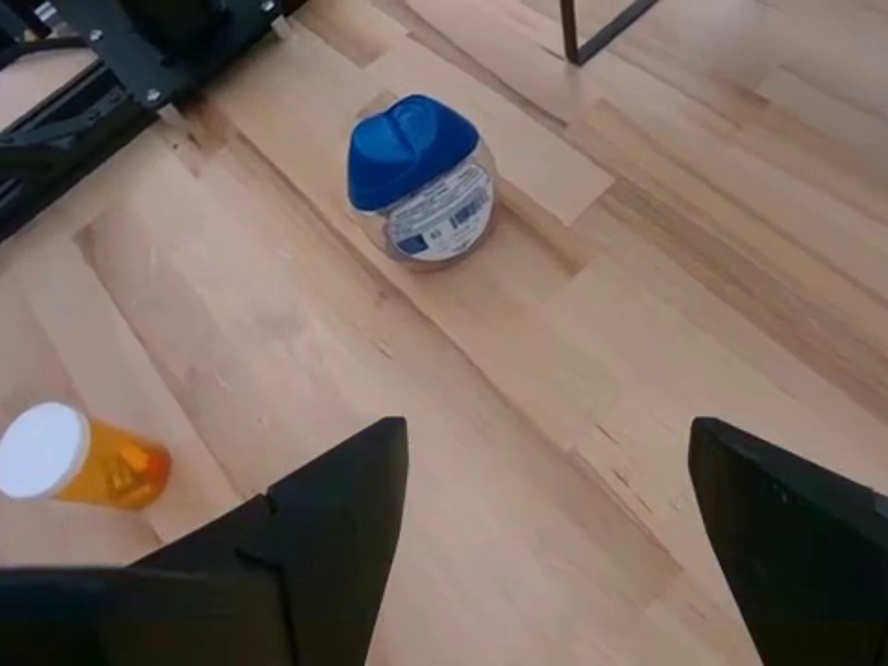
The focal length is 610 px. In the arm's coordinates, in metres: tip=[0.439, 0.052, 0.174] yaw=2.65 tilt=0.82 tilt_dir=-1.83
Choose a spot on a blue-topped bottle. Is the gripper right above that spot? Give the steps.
Blue-topped bottle: pixel (420, 176)
Spot straight below the gripper: (618, 546)
Gap right in the picture ≈ -0.072 m
Gap up in the picture ≈ 0.156 m
Picture right, in the arm's axes = (cos(yaw), sin(yaw)) = (cos(2.65), sin(2.65)) = (-0.882, 0.472)
Picture up, in the arm's axes = (-sin(yaw), cos(yaw)) = (-0.472, -0.882)
Move = gap right × picture right + gap up × picture up = -0.072 × (-0.882, 0.472) + 0.156 × (-0.472, -0.882) = (-0.010, -0.172) m
Goal = tip + move = (0.439, 0.052) + (-0.010, -0.172) = (0.429, -0.120) m
Length of the move = √((-0.010)² + (-0.172)²) = 0.172 m
Lined up (within 0.02 m)? 0.172 ≥ 0.02, so no
